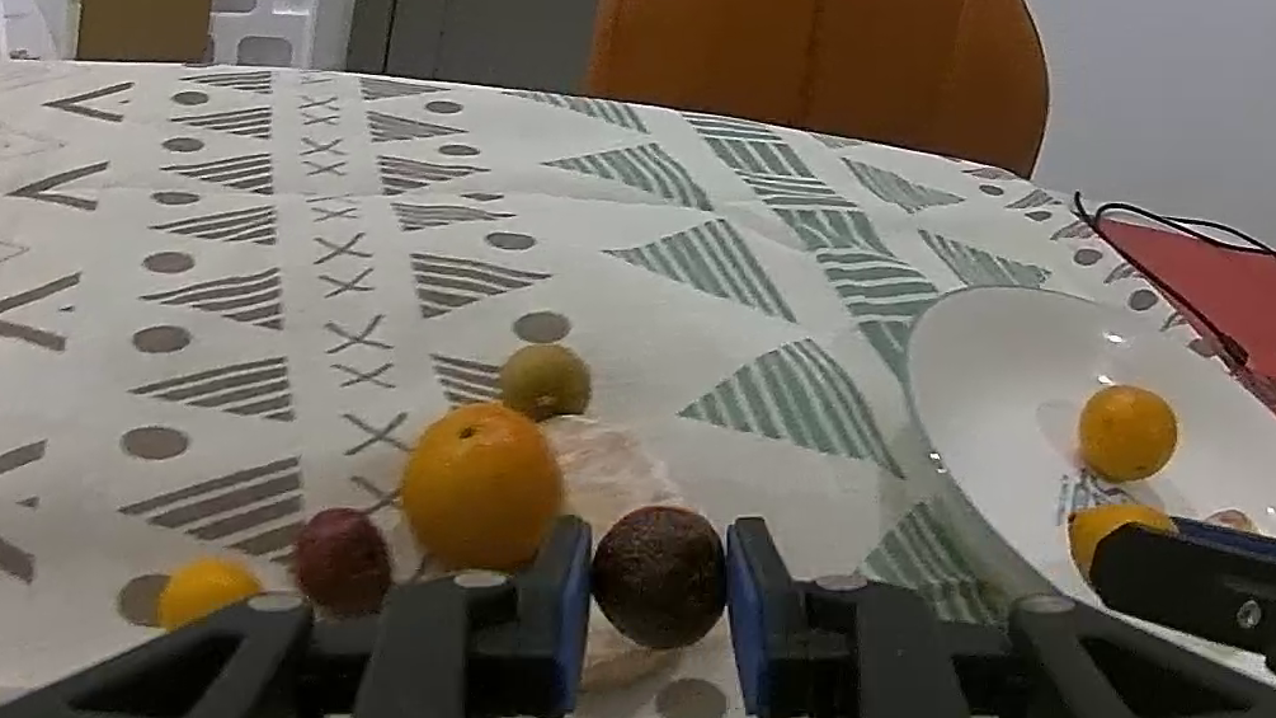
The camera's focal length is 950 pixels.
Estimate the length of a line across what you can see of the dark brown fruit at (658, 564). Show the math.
True span ≈ 2.2 cm
Endpoints: (658, 506), (658, 648)
Span in the image = 648 − 506 = 142 px
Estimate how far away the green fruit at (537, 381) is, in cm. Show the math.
True span ≈ 2.7 cm
Endpoints: (499, 381), (589, 381)
Span in the image = 589 − 499 = 90 px
Distance from the camera = focal length × true span ÷ span in the image = 950 × 2.7 ÷ 90 = 28.5 cm
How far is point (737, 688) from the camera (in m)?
0.224
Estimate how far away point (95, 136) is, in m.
0.350
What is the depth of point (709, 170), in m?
0.467
